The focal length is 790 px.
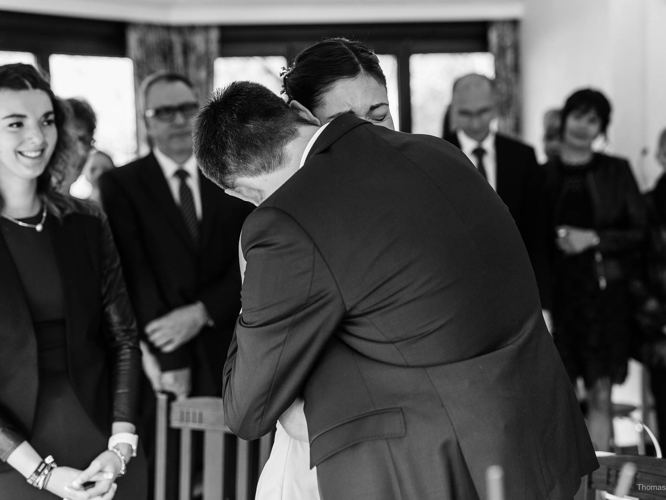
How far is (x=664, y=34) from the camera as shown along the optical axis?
5.86 m

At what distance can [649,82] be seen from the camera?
19.6 ft

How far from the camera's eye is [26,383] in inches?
85.2

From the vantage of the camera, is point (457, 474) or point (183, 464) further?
point (183, 464)

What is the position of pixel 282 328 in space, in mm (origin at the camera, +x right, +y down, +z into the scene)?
(-87, 136, 1374)

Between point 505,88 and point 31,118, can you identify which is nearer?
point 31,118

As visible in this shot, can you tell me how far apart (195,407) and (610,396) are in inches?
106

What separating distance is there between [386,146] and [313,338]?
1.21 feet

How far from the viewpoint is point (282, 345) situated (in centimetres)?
139

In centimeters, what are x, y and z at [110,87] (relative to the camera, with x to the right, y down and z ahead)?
(-261, -190, 923)

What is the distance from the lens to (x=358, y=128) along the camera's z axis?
1.46 m

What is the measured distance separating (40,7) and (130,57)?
1252 millimetres

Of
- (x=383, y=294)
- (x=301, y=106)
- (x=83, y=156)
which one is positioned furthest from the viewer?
(x=83, y=156)

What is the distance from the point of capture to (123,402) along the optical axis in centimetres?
237

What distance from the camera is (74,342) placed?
2.27m

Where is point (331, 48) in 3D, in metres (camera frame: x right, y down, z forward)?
(0.00, -0.49, 1.94)

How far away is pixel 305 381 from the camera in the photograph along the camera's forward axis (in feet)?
4.85

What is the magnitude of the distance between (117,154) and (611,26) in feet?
18.6

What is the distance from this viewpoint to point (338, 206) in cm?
135

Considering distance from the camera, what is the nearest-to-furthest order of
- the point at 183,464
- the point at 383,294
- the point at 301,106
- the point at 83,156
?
1. the point at 383,294
2. the point at 301,106
3. the point at 183,464
4. the point at 83,156

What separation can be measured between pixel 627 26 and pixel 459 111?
3323 millimetres

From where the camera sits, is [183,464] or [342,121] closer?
[342,121]

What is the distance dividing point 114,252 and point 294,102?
41.0 inches
